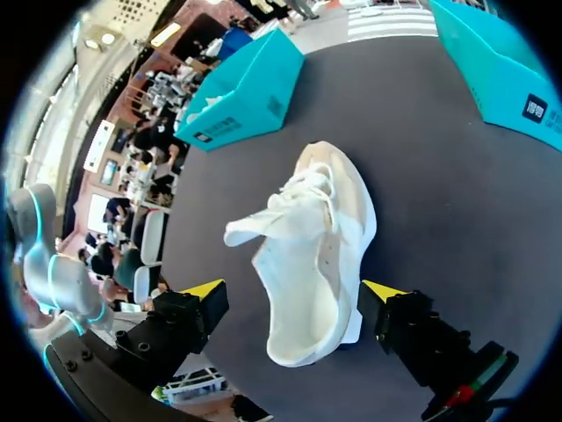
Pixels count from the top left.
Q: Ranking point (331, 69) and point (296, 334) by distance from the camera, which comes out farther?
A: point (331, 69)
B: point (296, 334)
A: A
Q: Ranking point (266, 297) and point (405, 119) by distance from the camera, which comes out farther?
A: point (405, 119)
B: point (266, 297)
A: B
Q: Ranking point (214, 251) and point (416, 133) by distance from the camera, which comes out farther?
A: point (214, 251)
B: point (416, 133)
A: A
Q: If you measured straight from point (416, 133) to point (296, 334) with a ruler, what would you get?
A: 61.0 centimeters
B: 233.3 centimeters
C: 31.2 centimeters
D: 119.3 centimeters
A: C
